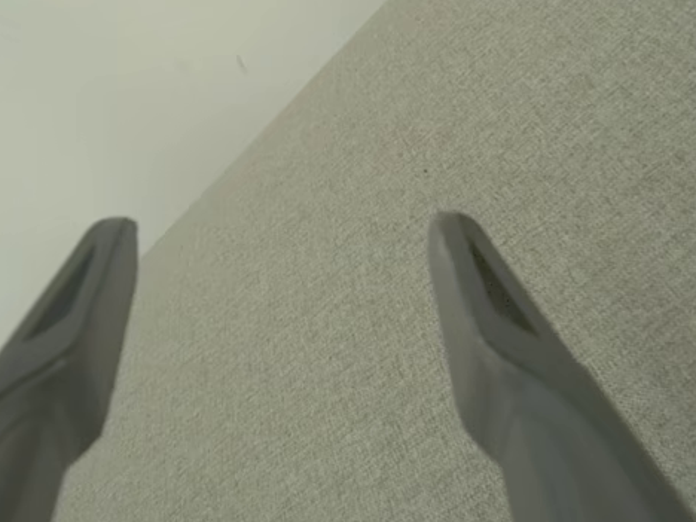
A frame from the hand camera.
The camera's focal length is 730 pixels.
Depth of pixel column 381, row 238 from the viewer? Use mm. ~285 mm
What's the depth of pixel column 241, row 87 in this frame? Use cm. ~62.7 cm
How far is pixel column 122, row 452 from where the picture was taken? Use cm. ~34.7 cm
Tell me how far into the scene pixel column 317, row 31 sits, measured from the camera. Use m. ~0.606 m
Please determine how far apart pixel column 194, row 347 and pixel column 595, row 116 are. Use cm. ~21.3 cm
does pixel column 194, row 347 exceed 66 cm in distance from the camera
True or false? false
